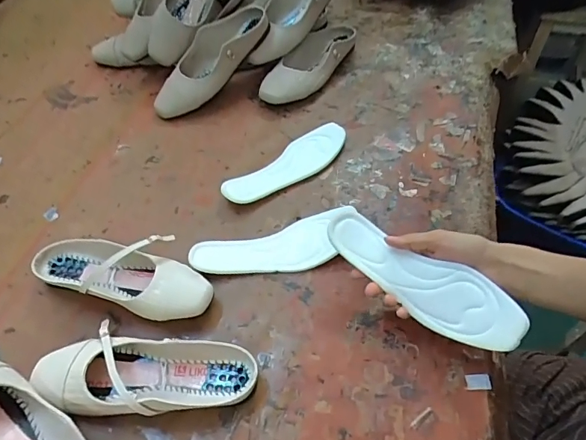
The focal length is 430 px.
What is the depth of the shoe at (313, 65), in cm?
79.2
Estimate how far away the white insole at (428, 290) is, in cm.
45.9
